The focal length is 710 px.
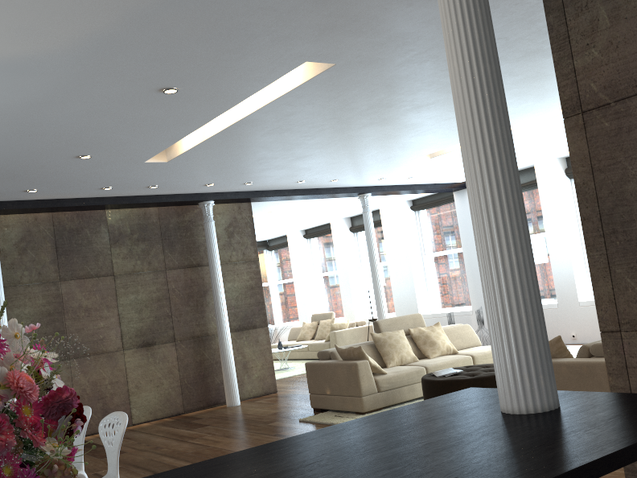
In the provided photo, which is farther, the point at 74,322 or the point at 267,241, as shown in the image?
the point at 267,241

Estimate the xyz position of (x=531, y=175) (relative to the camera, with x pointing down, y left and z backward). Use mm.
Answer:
(-1076, -3622, -12366)

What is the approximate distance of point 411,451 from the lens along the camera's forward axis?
6.18 ft

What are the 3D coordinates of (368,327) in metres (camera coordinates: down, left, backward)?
(1.74, -0.99, -14.13)

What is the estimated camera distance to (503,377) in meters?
2.22

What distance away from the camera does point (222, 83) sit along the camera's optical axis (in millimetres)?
5194

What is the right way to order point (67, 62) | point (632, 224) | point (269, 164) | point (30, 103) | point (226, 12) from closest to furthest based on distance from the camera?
1. point (632, 224)
2. point (226, 12)
3. point (67, 62)
4. point (30, 103)
5. point (269, 164)

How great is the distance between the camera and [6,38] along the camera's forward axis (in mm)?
3829

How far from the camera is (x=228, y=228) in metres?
10.6

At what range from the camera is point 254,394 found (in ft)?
34.1

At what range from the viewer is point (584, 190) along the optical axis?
3.36m

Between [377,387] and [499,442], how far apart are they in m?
6.10

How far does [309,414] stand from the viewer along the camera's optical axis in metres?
8.36

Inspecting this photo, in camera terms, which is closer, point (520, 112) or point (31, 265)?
point (520, 112)

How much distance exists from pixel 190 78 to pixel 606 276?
3.05 m

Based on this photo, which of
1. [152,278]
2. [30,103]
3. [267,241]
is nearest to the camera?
[30,103]

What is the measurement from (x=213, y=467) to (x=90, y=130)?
4.50 metres

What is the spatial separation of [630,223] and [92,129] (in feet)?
14.1

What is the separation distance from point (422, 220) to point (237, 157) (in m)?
7.42

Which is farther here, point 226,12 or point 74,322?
point 74,322

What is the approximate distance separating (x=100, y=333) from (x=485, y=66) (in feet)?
26.0

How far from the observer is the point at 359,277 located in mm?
13911

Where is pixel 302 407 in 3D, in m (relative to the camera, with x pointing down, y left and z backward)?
(2.11, 0.20, -8.91)
